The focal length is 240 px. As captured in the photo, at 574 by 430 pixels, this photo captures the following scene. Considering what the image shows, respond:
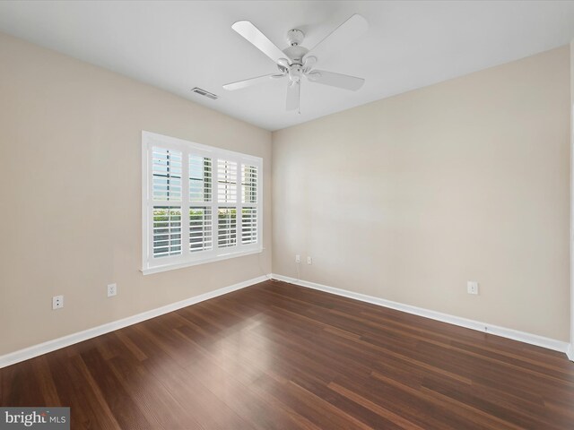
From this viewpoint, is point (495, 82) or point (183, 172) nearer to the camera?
point (495, 82)

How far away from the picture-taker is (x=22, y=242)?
2.02 meters

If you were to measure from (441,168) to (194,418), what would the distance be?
3.14 metres

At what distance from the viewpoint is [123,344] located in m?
2.25

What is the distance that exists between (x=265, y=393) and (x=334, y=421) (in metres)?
0.47

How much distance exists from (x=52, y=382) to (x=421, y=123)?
4.14 m

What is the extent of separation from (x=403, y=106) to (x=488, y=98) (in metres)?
0.82

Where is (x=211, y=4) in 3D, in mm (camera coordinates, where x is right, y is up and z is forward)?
(-527, 1470, 1679)

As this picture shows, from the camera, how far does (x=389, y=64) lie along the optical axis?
2375mm

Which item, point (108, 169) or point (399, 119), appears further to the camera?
point (399, 119)

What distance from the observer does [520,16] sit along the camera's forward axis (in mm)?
1771

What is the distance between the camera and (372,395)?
162cm

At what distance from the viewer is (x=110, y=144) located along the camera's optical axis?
2.50m

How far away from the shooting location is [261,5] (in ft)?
5.53

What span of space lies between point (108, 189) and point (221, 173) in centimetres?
146

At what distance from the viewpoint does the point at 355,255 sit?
338 centimetres

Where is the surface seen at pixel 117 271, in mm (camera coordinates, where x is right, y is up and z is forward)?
(-1800, -603, 2555)

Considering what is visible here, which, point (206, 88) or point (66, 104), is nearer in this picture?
point (66, 104)

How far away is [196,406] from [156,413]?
234 mm

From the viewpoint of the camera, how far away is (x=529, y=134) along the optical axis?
7.33ft

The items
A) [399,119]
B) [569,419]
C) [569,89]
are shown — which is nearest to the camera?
[569,419]

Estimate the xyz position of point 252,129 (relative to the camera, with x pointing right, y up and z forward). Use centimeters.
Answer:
(-58, 144, 405)

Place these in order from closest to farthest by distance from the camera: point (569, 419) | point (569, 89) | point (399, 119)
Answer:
point (569, 419) < point (569, 89) < point (399, 119)
